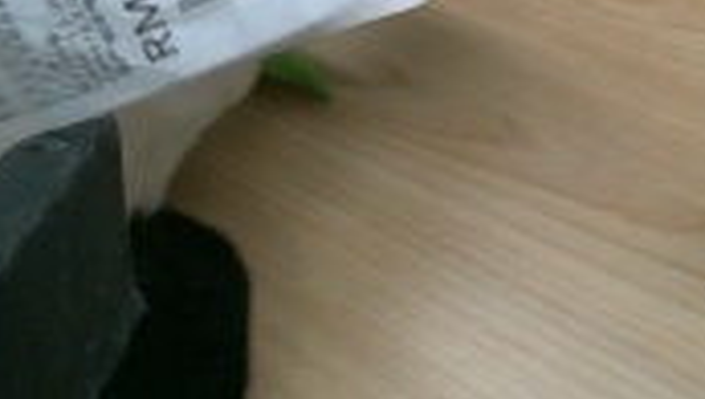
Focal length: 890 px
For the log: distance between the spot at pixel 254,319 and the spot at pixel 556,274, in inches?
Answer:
2.7 inches
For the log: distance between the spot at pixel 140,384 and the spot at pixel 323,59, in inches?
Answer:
4.2 inches
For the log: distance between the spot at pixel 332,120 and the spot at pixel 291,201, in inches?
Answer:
1.0 inches
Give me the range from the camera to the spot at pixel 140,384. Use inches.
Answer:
6.9 inches
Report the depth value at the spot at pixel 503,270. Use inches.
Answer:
7.9 inches
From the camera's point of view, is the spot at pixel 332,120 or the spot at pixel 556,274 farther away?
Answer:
The spot at pixel 332,120
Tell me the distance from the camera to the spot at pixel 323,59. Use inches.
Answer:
9.5 inches
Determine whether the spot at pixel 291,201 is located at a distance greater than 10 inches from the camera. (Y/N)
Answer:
N
